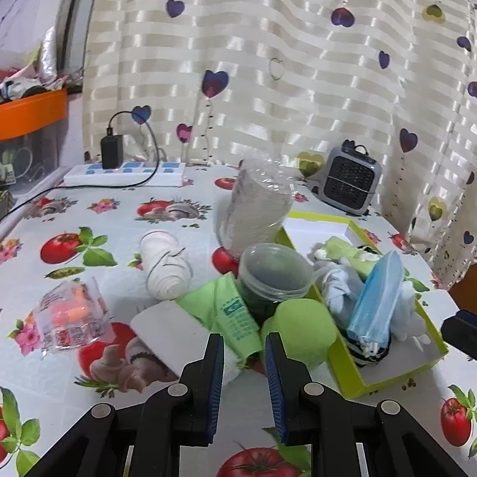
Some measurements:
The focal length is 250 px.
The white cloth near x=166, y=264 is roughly 5 cm across.
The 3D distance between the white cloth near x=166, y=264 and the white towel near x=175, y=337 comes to 7 cm.
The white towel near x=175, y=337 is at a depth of 21 cm.
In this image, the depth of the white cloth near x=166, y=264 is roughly 23 cm.
